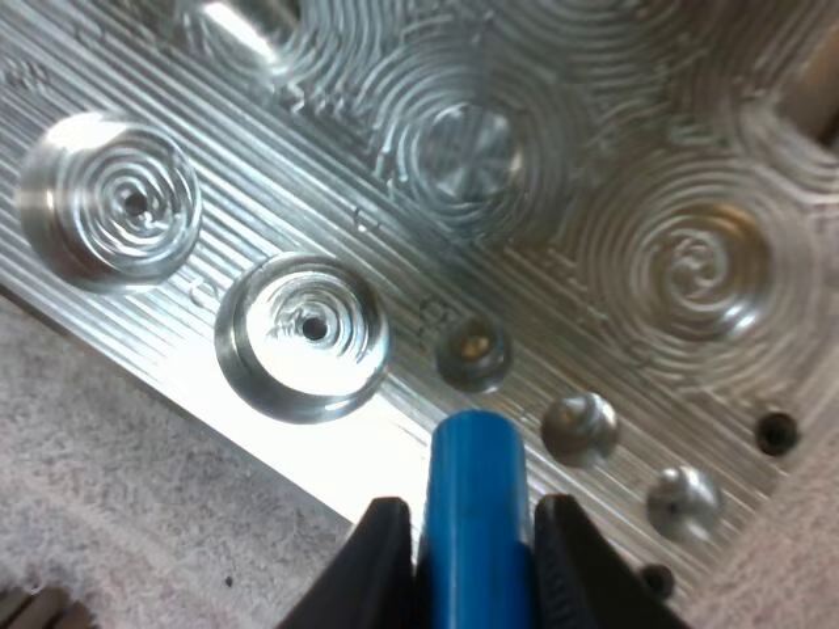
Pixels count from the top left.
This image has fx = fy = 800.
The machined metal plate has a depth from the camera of seven inches.
